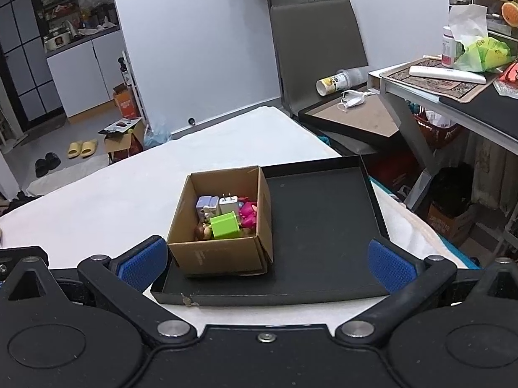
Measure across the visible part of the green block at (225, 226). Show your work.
Physical size ≈ 5.1 cm
Endpoints: (212, 231), (238, 223)
Size in pixels = √((238 - 212)² + (231 - 223)²) = 27 px
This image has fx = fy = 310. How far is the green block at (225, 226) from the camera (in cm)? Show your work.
Distance from the camera = focal length · physical size / size in pixels = 310 · 5.1 / 27 = 58.6 cm
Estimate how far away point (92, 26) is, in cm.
249.7
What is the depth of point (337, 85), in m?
1.136
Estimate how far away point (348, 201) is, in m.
0.643
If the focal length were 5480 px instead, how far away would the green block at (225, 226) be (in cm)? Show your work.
Distance from the camera = focal length · physical size / size in pixels = 5480 · 5.1 / 27 = 1035.1 cm
